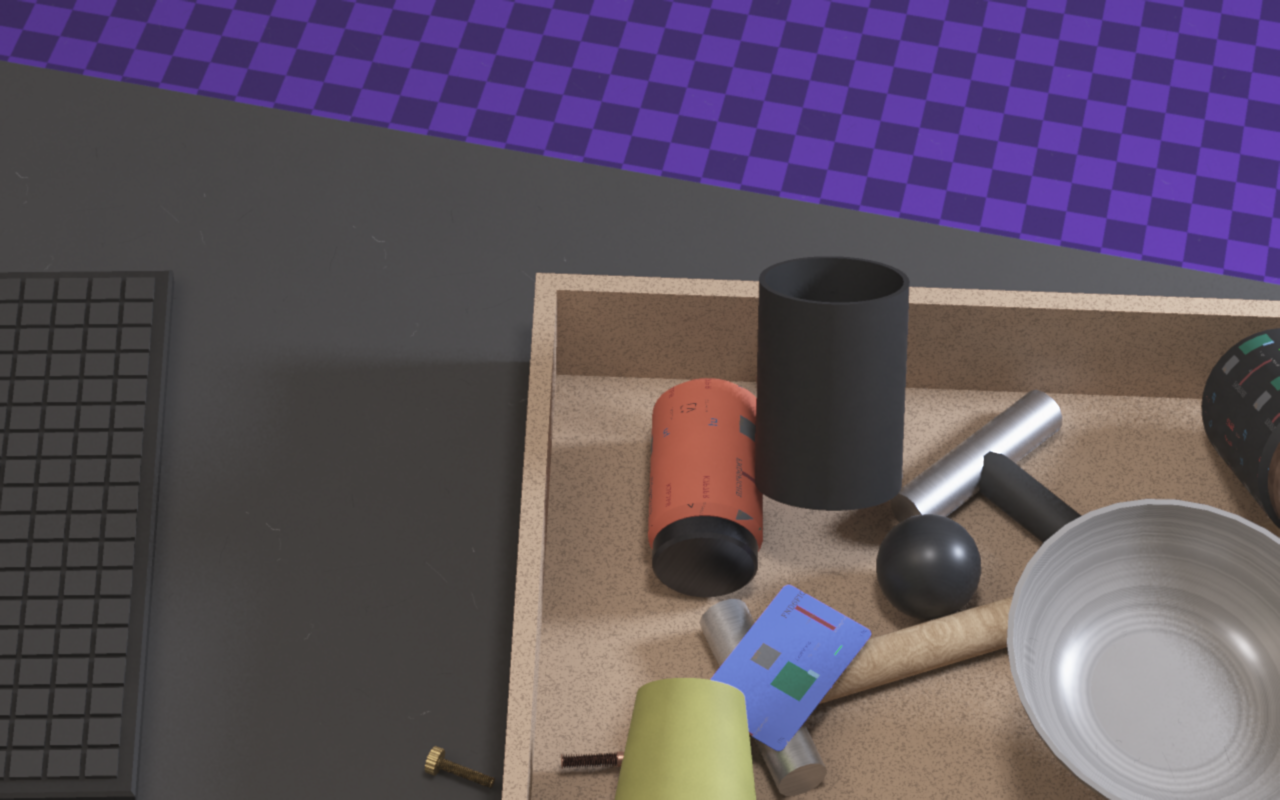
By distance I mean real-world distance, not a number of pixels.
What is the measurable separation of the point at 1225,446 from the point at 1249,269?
1076mm

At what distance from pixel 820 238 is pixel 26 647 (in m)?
0.530

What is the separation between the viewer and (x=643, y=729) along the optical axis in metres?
1.659

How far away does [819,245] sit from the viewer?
6.470 feet

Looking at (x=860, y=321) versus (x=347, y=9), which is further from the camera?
(x=347, y=9)

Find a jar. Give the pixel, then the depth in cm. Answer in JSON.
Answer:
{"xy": [704, 488], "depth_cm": 177.1}

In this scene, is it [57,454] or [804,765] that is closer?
[804,765]

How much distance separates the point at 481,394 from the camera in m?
1.892

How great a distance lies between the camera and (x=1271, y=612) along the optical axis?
1.715 meters

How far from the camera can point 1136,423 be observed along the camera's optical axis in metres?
1.887

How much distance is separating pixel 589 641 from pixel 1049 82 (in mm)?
1333

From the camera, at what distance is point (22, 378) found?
1872 millimetres

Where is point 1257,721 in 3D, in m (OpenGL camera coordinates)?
(0.312, -0.162, -1.697)

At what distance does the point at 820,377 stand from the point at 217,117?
1.595 ft

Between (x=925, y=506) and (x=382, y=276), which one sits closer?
(x=925, y=506)

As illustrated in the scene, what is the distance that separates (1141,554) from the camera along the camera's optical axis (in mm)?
1719

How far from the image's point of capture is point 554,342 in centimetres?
183.8

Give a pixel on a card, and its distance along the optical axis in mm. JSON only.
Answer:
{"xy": [790, 663], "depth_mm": 1738}

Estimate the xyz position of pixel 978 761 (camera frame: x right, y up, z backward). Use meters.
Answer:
(0.175, -0.187, -1.738)
